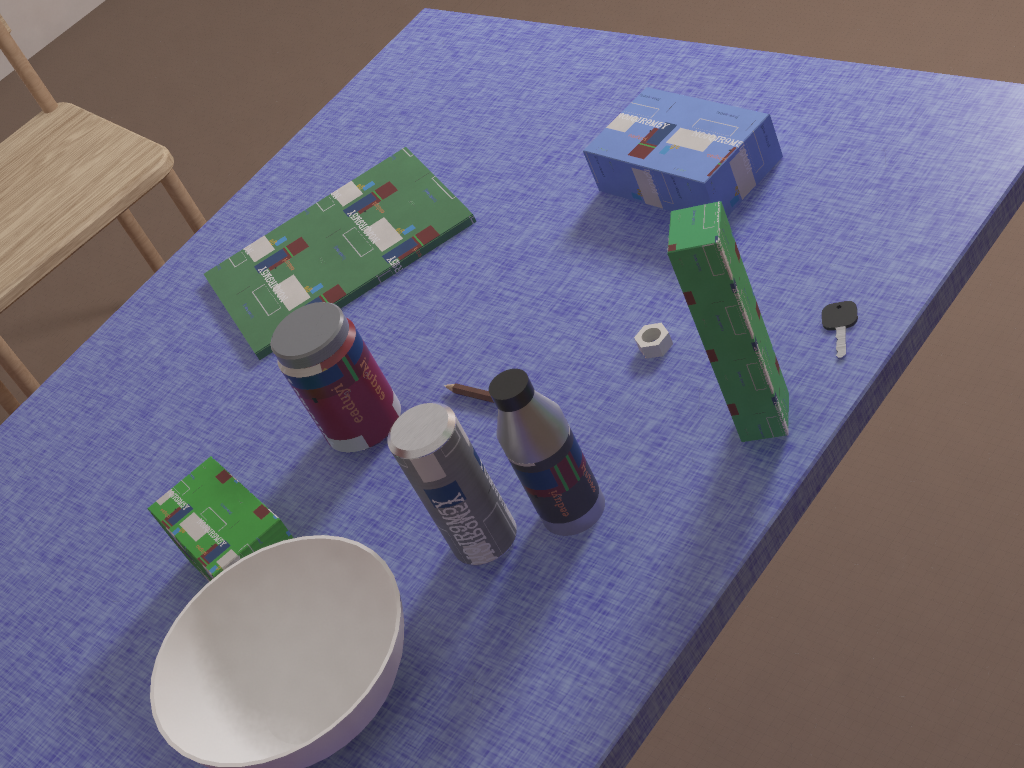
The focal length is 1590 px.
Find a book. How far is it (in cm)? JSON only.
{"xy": [339, 246], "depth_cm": 156.0}
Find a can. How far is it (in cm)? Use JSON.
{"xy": [452, 483], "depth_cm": 114.7}
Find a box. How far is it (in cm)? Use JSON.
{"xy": [683, 152], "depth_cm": 139.7}
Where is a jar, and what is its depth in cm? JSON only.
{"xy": [335, 377], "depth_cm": 129.0}
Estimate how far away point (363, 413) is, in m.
1.32
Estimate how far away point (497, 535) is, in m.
1.19
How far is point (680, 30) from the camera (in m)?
3.13
